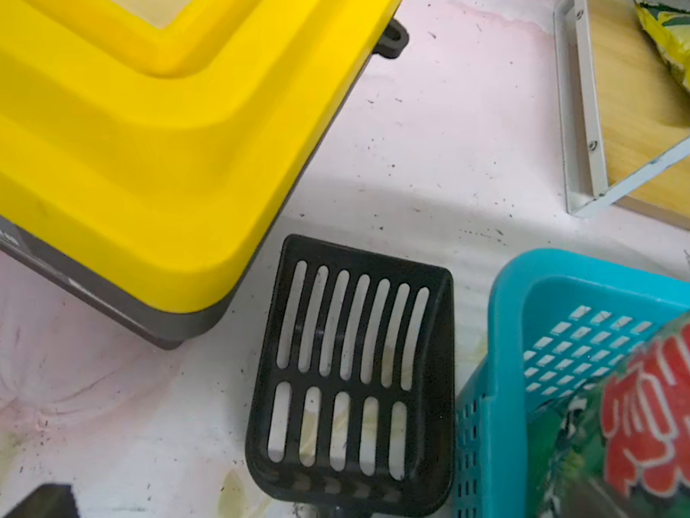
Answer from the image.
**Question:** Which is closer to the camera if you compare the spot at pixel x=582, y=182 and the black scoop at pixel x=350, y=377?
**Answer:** The black scoop at pixel x=350, y=377.

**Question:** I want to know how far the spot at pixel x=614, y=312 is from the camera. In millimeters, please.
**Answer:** 228 mm.

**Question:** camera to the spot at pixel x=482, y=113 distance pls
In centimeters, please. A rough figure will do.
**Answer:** 38 cm.

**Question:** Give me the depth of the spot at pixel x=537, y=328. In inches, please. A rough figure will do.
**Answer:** 9 in.

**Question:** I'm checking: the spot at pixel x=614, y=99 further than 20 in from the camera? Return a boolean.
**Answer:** False

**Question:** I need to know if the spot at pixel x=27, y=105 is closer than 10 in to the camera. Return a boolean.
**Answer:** True

